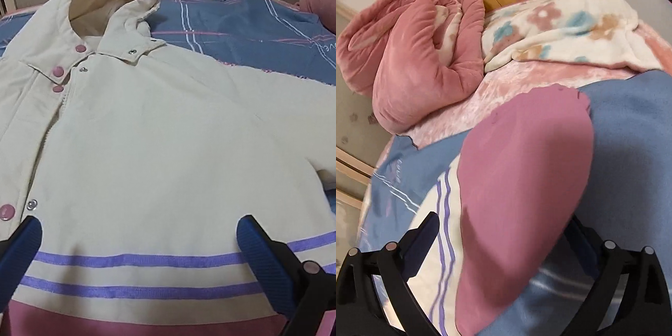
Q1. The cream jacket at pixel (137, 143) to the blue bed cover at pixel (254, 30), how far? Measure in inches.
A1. 17.9 inches

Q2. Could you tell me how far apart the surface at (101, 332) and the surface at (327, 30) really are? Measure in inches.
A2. 29.6 inches

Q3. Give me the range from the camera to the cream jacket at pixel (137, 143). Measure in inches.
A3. 7.9 inches

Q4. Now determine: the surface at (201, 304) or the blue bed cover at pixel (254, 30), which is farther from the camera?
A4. the blue bed cover at pixel (254, 30)

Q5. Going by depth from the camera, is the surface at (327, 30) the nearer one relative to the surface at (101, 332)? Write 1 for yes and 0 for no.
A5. 0

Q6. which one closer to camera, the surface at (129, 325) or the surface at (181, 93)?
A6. the surface at (129, 325)

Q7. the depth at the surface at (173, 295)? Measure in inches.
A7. 4.8 inches

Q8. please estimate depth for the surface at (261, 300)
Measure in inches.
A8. 4.7 inches

